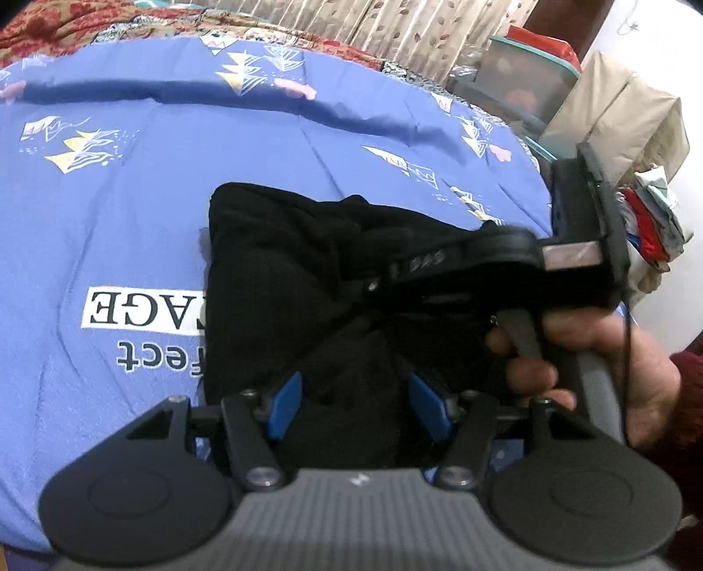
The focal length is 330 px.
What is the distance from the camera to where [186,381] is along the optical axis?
151 millimetres

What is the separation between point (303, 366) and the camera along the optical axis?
0.148m

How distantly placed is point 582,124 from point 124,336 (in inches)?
44.33

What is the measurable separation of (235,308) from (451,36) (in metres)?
1.589

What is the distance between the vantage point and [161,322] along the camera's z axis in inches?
6.57

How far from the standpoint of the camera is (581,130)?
719 millimetres

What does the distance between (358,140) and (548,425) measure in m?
0.571

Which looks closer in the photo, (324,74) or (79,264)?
(79,264)

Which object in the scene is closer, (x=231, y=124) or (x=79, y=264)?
(x=79, y=264)

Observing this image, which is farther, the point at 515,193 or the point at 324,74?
the point at 515,193

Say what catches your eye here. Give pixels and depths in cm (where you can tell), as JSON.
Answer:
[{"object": "red patterned blanket", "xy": [57, 35]}, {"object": "blue printed bedsheet", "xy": [110, 211], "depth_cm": 20.1}]

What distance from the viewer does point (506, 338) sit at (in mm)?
159

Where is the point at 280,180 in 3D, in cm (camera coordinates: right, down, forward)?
(-8.9, -13.8, 34.2)

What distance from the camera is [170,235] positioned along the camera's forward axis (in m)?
0.216

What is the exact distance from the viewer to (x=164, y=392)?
14.1 cm

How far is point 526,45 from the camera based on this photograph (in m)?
0.899

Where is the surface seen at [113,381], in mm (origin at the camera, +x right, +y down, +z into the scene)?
(-125, 39, 128)

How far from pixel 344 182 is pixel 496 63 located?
125.8 centimetres
